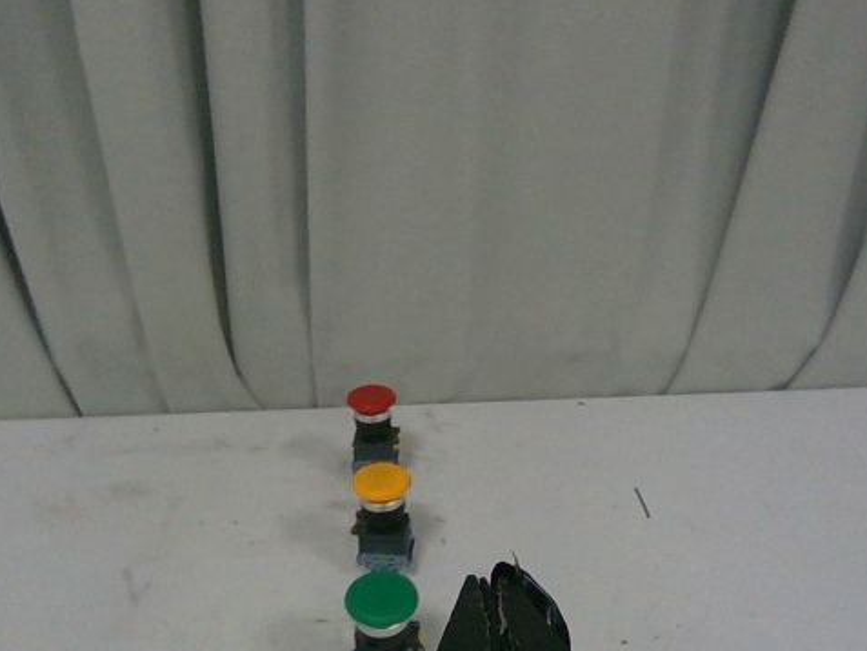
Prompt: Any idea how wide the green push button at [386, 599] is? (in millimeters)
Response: Close to 36 millimetres.

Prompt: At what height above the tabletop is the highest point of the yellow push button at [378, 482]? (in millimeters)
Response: It reaches 77 millimetres.

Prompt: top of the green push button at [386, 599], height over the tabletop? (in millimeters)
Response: It reaches 80 millimetres.

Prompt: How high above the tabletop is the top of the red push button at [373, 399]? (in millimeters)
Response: Its top is 76 millimetres up.

